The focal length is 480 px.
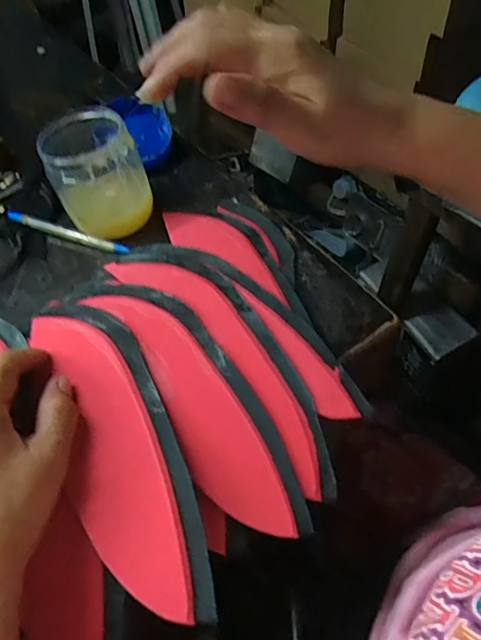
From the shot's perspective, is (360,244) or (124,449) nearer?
(124,449)

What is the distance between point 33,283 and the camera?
0.403 m

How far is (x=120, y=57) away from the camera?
203.4 centimetres

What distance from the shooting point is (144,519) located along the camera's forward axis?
25.0 cm

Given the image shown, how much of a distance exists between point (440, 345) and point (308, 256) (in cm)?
55.0

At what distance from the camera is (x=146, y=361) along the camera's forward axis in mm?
305

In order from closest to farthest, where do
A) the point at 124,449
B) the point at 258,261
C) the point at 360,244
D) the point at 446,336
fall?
1. the point at 124,449
2. the point at 258,261
3. the point at 446,336
4. the point at 360,244

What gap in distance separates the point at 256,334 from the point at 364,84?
16.2 cm

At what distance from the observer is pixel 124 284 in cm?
35.5

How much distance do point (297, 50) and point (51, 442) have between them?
0.767ft

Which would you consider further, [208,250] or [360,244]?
[360,244]

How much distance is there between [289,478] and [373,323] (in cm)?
13.1

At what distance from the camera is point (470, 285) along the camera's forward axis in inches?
38.23

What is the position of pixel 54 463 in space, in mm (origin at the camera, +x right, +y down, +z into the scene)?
(-94, 73, 244)

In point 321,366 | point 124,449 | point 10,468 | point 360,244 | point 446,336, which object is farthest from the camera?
point 360,244

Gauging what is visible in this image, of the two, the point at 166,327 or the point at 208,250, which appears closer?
the point at 166,327

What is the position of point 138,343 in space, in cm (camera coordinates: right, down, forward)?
(-6.6, 1.5, 31.3)

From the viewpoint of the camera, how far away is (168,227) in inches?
16.29

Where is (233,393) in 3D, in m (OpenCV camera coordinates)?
(-0.004, 0.046, 0.298)

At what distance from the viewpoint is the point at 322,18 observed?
0.891m

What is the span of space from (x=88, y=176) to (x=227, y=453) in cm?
23.7

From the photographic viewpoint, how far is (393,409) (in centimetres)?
102.6

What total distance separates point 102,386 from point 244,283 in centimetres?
12.8
